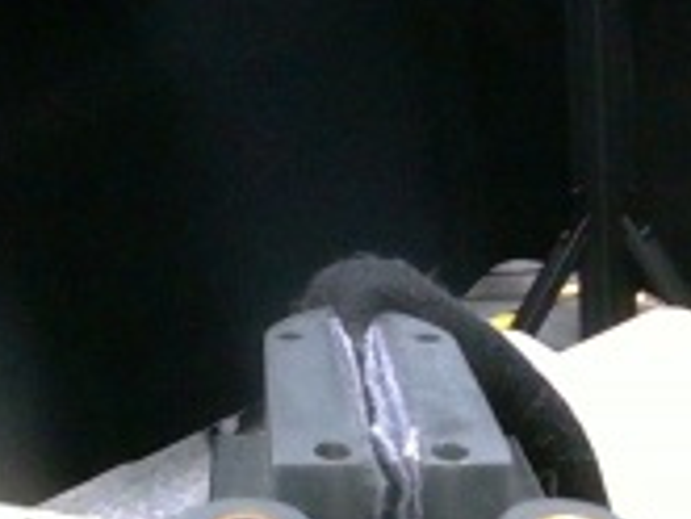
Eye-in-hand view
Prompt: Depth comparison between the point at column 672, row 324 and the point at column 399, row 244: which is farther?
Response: The point at column 399, row 244.

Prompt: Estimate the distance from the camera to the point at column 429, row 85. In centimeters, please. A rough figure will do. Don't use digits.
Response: One hundred fifty-eight centimetres.

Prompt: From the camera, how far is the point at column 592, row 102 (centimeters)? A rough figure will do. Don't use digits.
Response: One hundred sixty-one centimetres.

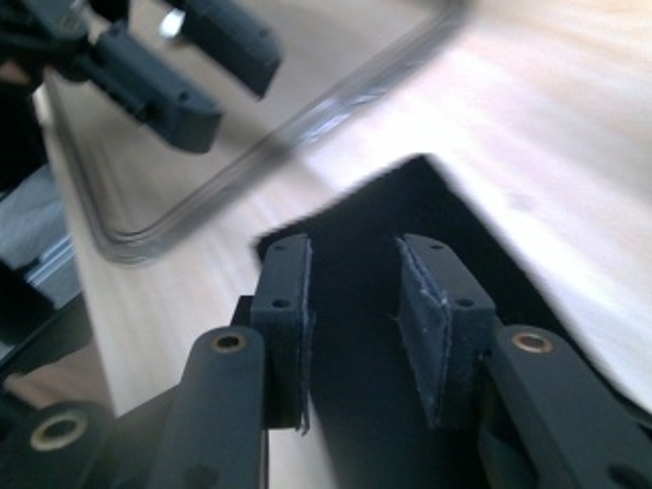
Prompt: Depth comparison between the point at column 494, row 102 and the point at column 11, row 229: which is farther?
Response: The point at column 11, row 229.

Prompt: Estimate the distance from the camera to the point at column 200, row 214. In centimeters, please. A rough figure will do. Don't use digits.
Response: Nineteen centimetres.

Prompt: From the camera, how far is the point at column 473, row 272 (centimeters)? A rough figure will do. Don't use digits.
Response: Thirteen centimetres.

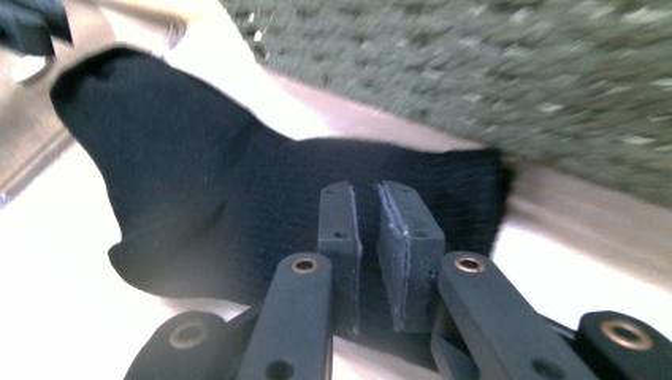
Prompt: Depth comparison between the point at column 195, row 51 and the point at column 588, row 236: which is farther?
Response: The point at column 195, row 51.

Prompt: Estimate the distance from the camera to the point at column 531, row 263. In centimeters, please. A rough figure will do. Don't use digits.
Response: Eleven centimetres.

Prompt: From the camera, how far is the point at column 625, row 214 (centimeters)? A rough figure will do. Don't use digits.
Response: Eleven centimetres.

